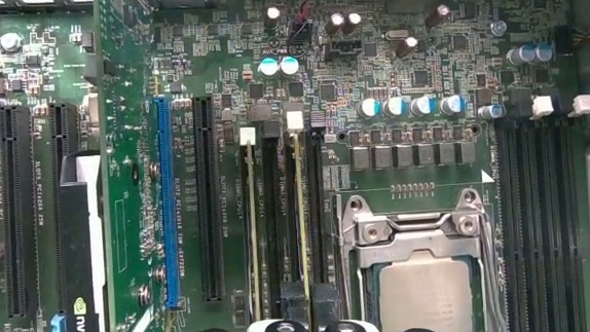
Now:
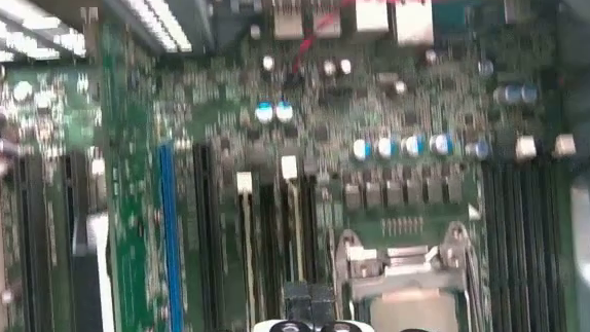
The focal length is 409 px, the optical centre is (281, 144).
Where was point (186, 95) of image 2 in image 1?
[186, 48]
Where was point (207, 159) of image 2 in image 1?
[207, 112]
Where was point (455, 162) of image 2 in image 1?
[468, 125]
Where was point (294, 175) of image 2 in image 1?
[300, 131]
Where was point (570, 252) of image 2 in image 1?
[587, 219]
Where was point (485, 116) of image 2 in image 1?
[498, 78]
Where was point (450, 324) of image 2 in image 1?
[463, 293]
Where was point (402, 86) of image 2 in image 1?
[413, 42]
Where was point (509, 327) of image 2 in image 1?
[524, 298]
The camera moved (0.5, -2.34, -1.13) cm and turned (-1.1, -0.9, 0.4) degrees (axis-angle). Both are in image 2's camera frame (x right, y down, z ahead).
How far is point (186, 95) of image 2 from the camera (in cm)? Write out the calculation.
Same point in image 1: (186, 48)
Lens distortion: small
Without the rotation = (186, 48) rotated by (1.1, 0.9, -0.4) degrees = (192, 41)
Parallax in y = 41 - 95 = -54 px
Pixels from centre = 41 - 144 = -103 px
Depth = (focal length × move down - pixels from centre × move ahead) / parallax = (409 × (-2.34) - (-103) × (-1.13)) / (-54) = (-957.06 - 116.39) / (-54) = -1073.45 / (-54) = 19.9 cm
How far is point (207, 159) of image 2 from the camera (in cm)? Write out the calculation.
Same point in image 1: (207, 112)
Lens distortion: small
Without the rotation = (207, 112) rotated by (1.1, 0.9, -0.4) degrees = (213, 105)
Parallax in y = 105 - 159 = -54 px
Pixels from centre = 105 - 144 = -39 px
Depth = (focal length × move down - pixels from centre × move ahead) / parallax = (409 × (-2.34) - (-39) × (-1.13)) / (-54) = (-957.06 - 44.07) / (-54) = -1001.13 / (-54) = 18.5 cm
